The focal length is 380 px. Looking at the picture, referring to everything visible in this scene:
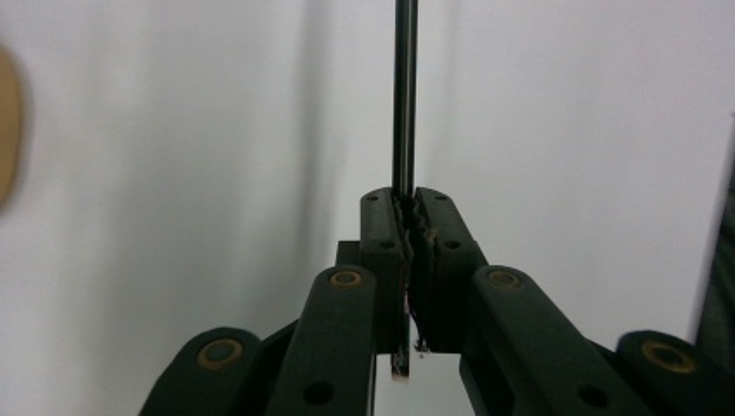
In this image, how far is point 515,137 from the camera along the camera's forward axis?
0.176 m

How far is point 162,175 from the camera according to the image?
165 millimetres

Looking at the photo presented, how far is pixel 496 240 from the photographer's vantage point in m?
0.179

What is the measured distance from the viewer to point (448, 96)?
171 millimetres

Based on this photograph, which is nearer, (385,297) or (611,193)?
(385,297)

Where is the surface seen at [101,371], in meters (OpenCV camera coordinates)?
(-0.121, 0.076, 0.171)

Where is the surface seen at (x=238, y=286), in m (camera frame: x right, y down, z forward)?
(-0.058, 0.037, 0.172)

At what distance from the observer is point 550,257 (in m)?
0.182

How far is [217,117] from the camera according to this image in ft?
0.540

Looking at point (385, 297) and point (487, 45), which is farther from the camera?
point (487, 45)

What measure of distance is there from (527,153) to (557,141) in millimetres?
16

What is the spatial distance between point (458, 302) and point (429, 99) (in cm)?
11.8

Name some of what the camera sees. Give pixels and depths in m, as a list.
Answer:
- pen (403,96): 0.092 m

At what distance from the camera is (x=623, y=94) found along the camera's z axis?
178 millimetres

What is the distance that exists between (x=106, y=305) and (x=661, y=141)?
27.3 cm

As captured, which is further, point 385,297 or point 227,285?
point 227,285

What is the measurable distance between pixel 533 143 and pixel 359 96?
84 millimetres

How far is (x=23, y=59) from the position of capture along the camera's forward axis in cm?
15.7
